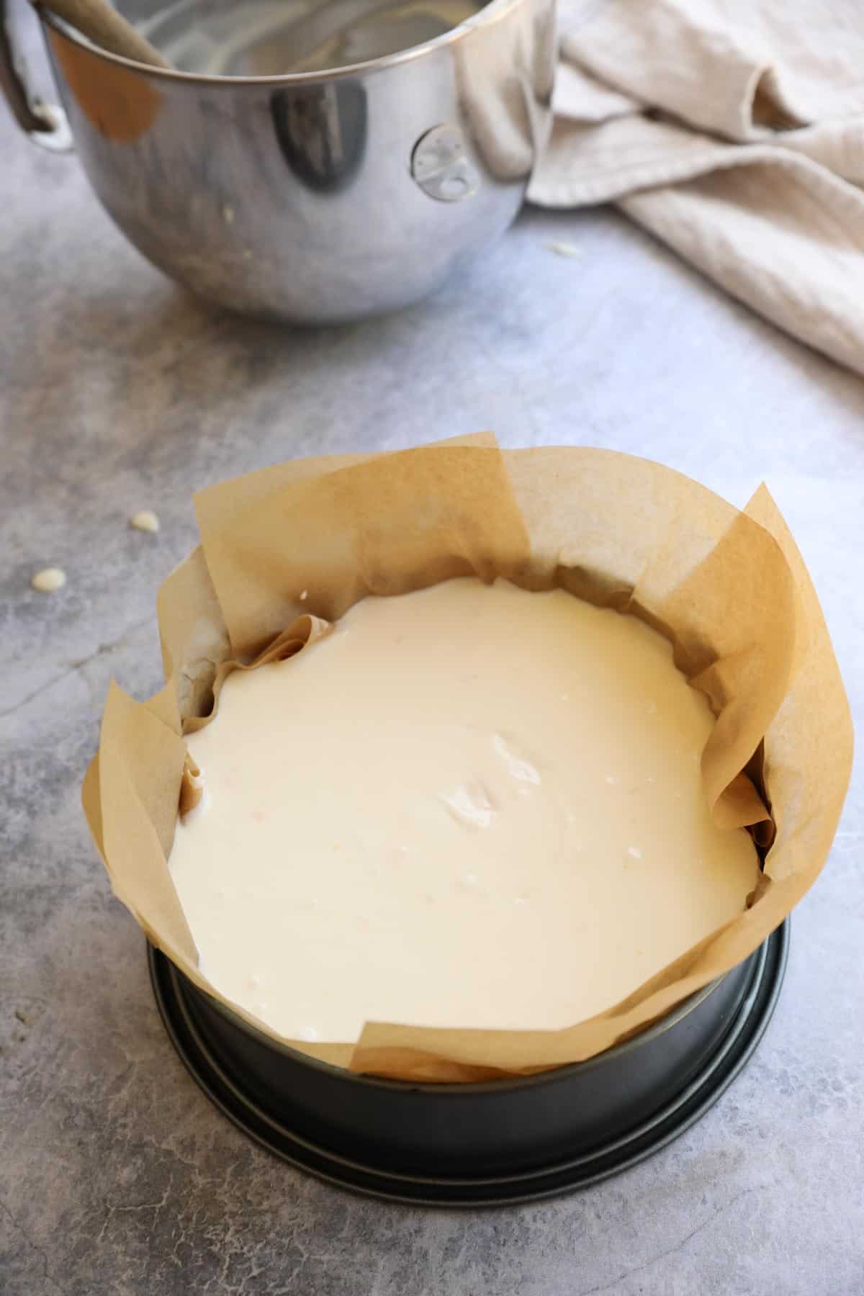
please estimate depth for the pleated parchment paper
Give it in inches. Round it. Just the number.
30
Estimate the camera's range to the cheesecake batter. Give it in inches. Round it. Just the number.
27
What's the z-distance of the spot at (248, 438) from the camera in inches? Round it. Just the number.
35
